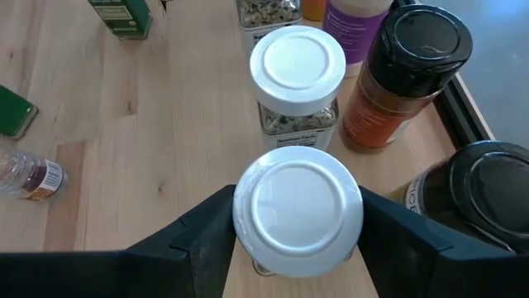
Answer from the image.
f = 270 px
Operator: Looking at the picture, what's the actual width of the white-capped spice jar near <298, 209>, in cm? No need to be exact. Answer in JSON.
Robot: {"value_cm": 4}
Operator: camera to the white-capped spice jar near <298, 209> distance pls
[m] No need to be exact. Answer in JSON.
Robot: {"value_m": 0.09}
